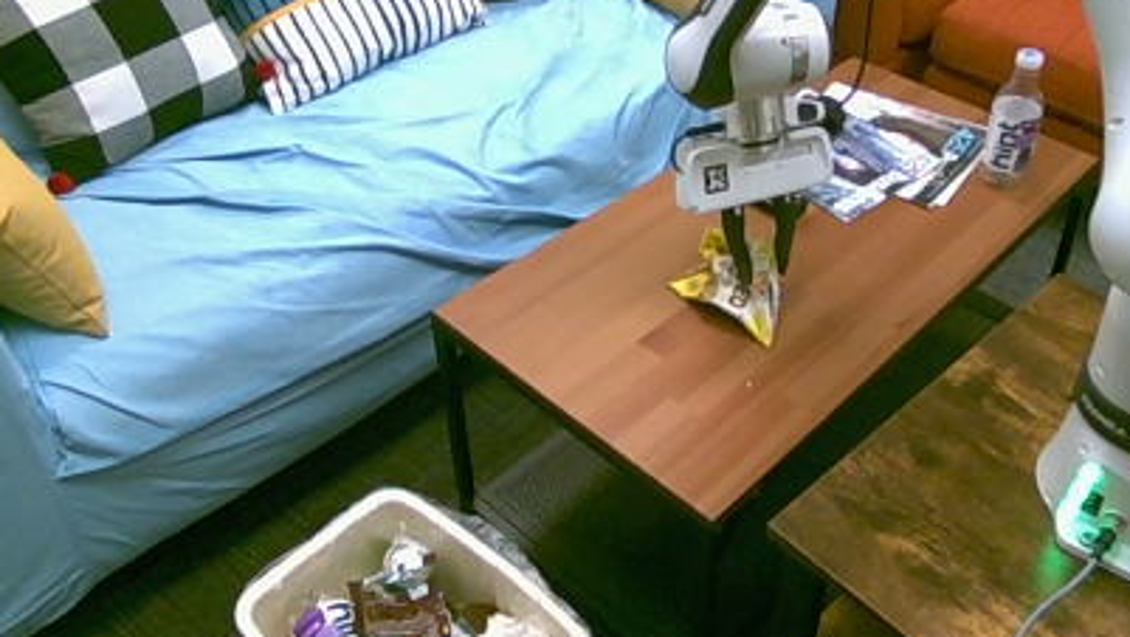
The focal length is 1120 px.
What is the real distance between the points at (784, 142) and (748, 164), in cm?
5.3
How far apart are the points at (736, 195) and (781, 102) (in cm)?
11.6
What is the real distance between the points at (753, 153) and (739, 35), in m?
0.231
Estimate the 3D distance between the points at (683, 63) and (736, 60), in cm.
5.5
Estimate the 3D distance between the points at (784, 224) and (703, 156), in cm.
14.4
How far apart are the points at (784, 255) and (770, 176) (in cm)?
10.4
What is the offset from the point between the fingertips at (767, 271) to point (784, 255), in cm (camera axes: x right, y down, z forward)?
2.1, -2.0, 0.5
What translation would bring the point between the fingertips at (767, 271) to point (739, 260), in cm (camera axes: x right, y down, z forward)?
-3.5, -1.5, -2.2
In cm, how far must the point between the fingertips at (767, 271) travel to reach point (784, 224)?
6.1
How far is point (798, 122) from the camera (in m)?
1.277
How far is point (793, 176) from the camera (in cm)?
130.1
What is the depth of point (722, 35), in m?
1.076
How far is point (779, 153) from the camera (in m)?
1.292
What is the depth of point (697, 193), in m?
1.244
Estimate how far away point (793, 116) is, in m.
1.270
